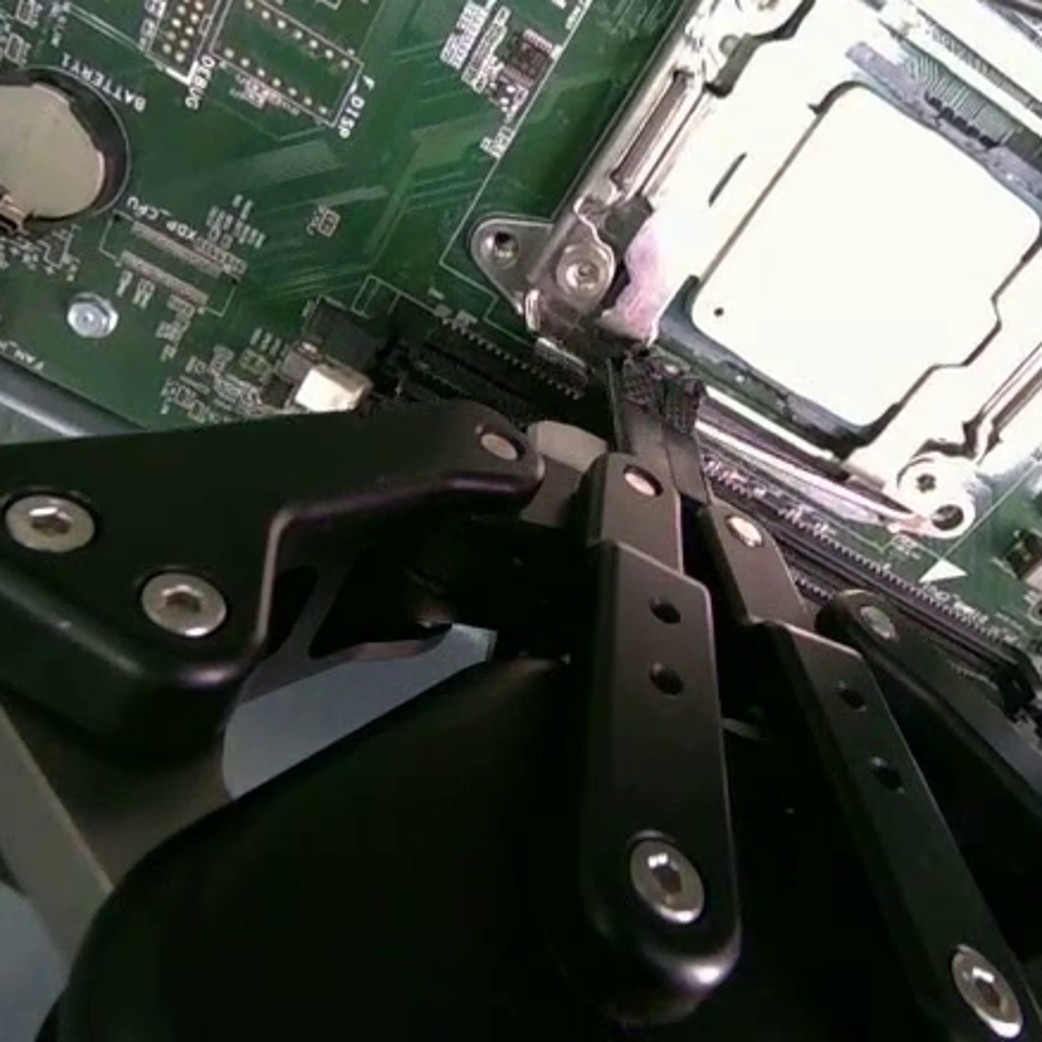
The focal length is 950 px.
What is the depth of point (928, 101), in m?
0.13
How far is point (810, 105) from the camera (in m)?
0.13
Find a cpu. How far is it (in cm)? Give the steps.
Location: (888, 258)
Endpoints: (788, 386), (957, 151)
Span in pixels = √((957 - 788)² + (386 - 151)²) = 289 px
True span ≈ 4.2 cm
Distance = focal length · true span / span in pixels = 950 · 4.2 / 289 = 13.8 cm
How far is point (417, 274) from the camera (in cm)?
15.2
